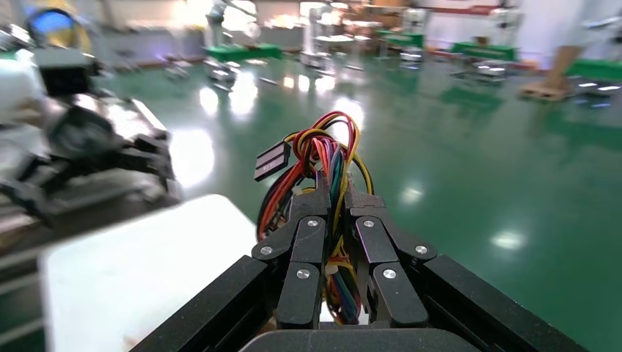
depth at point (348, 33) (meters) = 4.83
